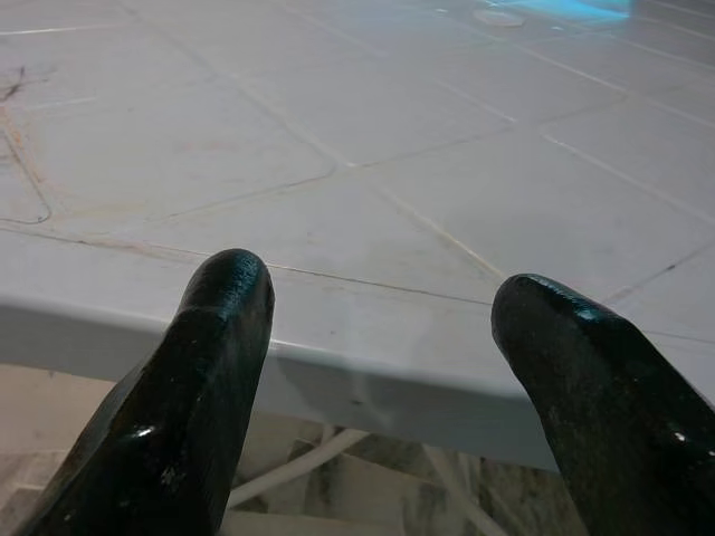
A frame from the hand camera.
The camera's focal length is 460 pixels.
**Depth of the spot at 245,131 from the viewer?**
Roughly 21.9 centimetres from the viewpoint.

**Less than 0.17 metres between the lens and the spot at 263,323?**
yes

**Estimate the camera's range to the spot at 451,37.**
The spot at 451,37 sits about 35.1 centimetres away.

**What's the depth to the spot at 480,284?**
Looks like 15.9 centimetres.

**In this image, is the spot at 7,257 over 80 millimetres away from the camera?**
yes

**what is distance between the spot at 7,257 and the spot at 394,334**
Roughly 12.9 centimetres.

